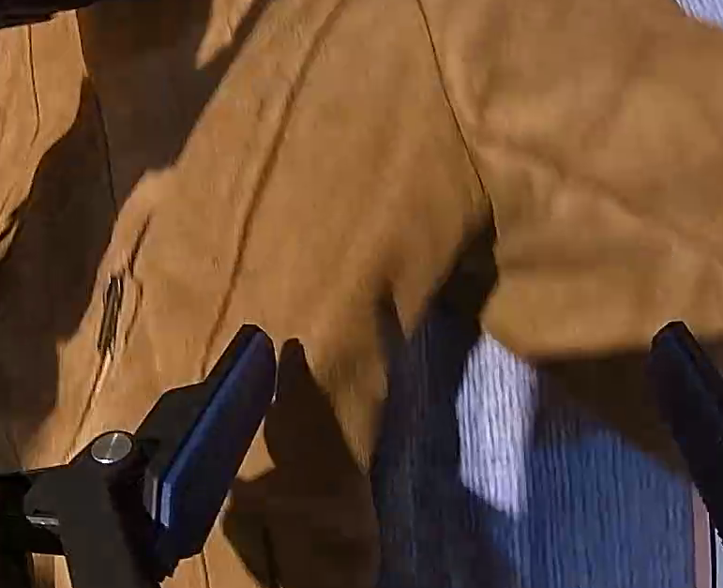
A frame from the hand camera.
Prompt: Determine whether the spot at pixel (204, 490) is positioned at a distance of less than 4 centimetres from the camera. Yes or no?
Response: No

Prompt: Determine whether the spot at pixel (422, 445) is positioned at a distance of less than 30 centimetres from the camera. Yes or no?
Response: Yes

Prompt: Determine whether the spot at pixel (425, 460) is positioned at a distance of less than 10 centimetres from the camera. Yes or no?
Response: No

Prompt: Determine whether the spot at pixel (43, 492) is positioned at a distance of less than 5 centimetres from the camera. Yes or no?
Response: No

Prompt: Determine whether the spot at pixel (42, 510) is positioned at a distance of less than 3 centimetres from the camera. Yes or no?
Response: No

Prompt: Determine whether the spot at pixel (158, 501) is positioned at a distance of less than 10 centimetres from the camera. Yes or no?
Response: Yes

